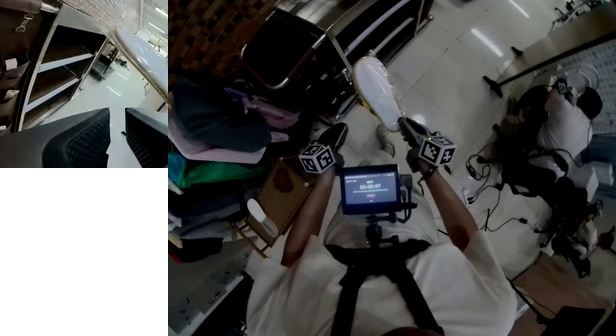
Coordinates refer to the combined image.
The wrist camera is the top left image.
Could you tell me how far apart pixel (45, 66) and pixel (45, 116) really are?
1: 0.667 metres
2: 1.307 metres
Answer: 1
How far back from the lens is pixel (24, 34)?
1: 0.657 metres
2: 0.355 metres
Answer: 2
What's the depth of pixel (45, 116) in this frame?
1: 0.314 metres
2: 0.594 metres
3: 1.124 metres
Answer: 3
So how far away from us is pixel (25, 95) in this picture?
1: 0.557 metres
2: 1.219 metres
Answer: 1
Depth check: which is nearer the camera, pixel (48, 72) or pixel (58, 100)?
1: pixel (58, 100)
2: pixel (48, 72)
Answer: 2
